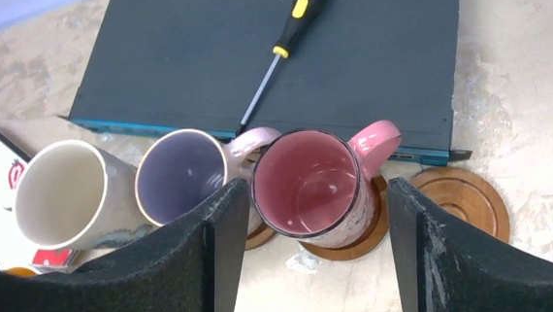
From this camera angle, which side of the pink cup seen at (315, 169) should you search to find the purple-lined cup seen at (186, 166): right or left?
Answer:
left
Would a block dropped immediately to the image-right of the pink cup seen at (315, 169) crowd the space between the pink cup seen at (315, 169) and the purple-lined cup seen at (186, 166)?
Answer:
no
